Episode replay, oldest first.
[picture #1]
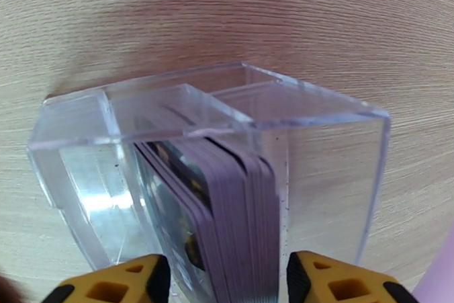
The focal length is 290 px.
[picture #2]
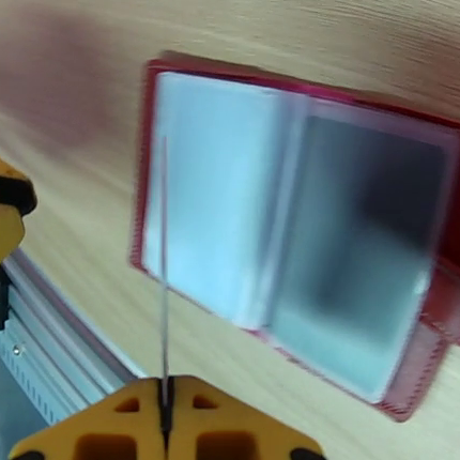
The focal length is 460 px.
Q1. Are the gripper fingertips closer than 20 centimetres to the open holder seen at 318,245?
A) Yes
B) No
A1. A

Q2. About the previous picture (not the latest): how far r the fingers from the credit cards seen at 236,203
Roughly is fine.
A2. 4 centimetres

